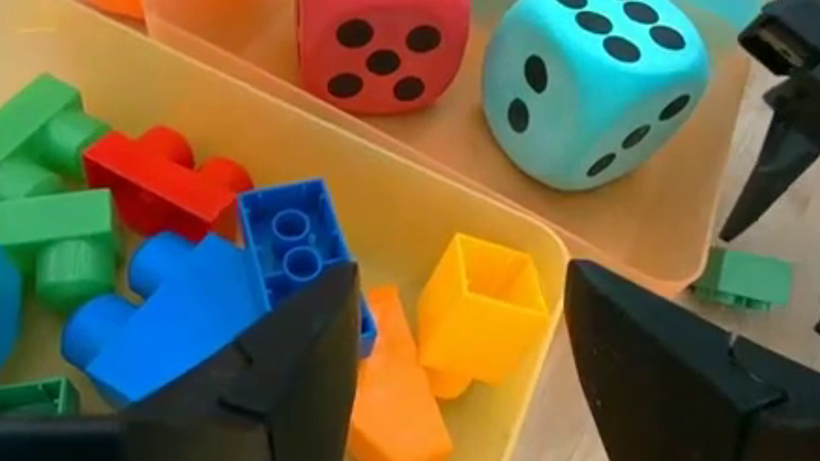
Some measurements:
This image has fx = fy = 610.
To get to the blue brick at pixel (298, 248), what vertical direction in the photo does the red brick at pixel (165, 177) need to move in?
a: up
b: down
b
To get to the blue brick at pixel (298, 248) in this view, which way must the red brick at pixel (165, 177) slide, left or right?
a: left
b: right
b
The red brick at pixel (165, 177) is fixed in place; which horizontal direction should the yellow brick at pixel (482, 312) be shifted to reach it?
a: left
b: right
a
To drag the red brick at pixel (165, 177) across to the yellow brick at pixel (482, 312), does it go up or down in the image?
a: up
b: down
b
